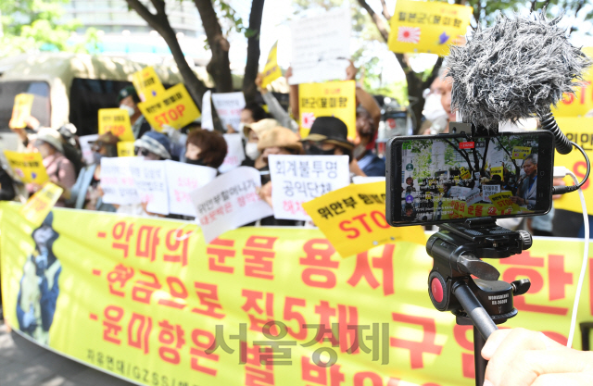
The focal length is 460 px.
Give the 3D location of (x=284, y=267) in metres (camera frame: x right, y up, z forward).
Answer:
(-0.06, -0.37, 2.30)

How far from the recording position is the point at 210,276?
2562mm

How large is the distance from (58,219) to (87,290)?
63 cm

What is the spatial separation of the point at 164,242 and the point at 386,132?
9620mm

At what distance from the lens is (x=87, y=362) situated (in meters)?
3.15

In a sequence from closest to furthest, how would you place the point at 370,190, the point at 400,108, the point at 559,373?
1. the point at 559,373
2. the point at 370,190
3. the point at 400,108

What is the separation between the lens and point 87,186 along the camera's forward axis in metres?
4.11

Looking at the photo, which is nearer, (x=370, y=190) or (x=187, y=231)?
(x=370, y=190)

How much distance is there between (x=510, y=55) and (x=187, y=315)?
7.52ft

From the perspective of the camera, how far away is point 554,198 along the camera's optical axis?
2197mm

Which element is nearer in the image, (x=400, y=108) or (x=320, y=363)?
(x=320, y=363)

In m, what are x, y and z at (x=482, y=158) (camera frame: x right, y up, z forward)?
(0.41, 0.08, 1.02)

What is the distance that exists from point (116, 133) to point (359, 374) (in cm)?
320

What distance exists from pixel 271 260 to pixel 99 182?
2.31 meters

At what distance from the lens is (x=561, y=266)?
5.77 feet

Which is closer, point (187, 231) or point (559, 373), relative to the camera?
point (559, 373)

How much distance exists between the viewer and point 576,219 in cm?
248

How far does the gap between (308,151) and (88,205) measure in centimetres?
229

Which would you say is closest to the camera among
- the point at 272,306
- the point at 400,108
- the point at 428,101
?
the point at 272,306

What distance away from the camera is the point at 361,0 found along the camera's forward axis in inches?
249

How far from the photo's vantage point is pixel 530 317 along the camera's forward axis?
1.80 metres

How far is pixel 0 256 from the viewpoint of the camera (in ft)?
13.4

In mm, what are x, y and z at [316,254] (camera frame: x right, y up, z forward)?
(95, -293, 2209)
